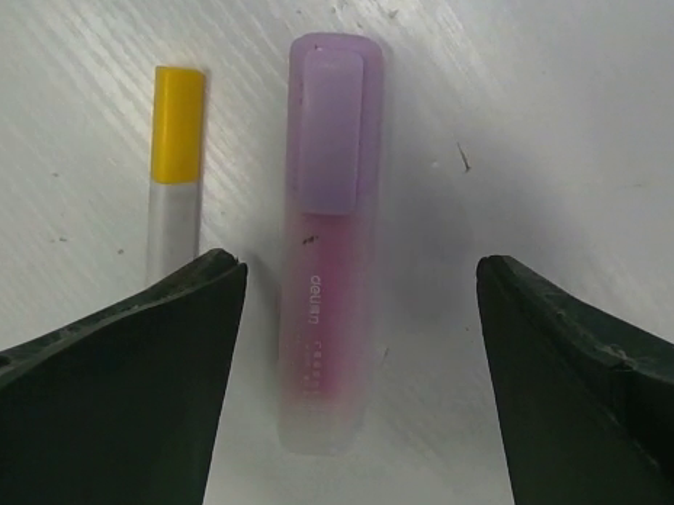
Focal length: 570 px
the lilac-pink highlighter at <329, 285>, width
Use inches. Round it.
~1 in
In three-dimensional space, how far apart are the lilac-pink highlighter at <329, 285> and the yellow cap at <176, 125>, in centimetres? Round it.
~6 cm
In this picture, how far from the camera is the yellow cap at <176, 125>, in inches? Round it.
~6 in
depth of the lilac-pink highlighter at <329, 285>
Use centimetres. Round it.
~15 cm
